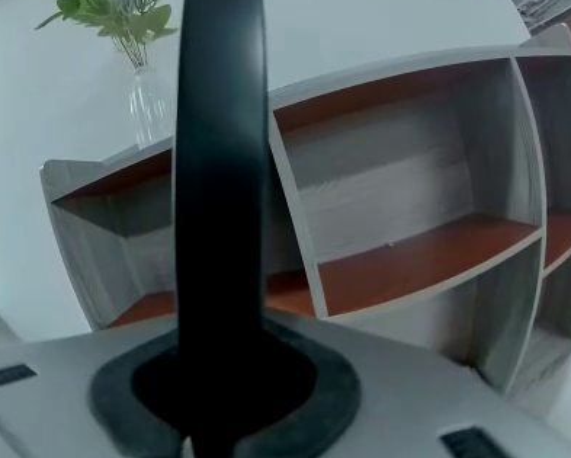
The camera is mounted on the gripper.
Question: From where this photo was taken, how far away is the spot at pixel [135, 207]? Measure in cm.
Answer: 32.1

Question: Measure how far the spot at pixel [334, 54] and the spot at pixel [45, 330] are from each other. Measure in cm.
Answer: 103.1

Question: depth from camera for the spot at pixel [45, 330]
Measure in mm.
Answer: 419

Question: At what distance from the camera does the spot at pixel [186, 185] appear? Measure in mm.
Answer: 55

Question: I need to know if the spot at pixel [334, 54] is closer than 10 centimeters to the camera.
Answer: no

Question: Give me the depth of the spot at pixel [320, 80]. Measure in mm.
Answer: 275

